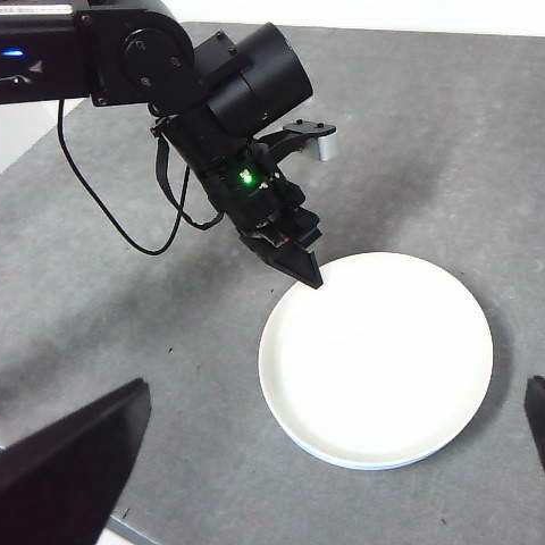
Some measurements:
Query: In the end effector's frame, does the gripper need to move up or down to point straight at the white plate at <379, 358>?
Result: Down.
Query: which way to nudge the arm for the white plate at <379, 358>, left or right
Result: Right.
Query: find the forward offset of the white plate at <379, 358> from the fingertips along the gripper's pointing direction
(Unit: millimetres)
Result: 312 millimetres.
